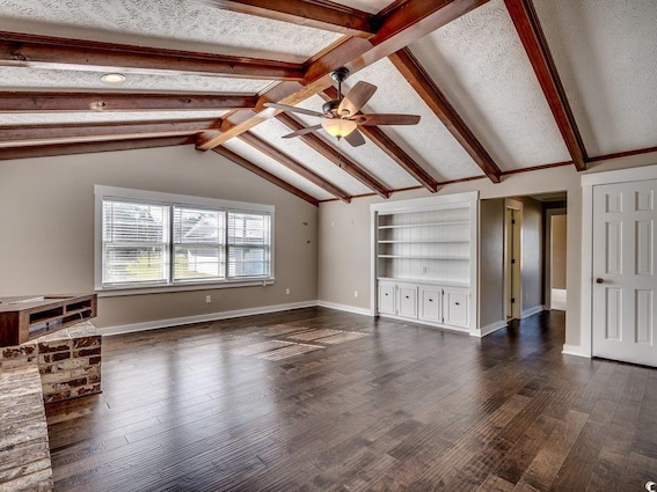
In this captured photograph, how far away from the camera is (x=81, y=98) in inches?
132

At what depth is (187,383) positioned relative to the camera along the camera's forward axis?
3.48m

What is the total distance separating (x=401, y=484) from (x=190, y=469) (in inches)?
49.3

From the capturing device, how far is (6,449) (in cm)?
167

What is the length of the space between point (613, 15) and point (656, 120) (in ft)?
5.49

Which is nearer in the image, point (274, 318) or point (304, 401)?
point (304, 401)

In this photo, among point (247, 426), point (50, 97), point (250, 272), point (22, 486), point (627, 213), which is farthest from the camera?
point (250, 272)

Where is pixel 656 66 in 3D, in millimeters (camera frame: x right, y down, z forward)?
(2734, -1499, 3065)

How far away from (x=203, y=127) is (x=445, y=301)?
4661 mm

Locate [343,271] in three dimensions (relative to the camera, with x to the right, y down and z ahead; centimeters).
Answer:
(32, 54, 766)

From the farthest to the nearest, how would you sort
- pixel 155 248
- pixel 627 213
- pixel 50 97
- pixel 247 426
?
pixel 155 248 → pixel 627 213 → pixel 50 97 → pixel 247 426

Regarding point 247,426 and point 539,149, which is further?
point 539,149

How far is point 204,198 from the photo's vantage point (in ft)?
20.7

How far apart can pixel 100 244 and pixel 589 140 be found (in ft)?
21.5

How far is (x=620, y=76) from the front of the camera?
3.25 metres

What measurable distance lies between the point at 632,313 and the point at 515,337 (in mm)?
1552

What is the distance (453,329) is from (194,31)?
5327mm

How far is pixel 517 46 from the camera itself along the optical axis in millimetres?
3093

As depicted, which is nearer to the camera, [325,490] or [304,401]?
[325,490]

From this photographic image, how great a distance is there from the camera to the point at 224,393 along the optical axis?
328cm

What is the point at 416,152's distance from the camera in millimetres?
5224

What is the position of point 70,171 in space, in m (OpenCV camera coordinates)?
(-3.64, -1.04, 4.97)

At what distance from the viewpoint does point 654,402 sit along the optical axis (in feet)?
10.5
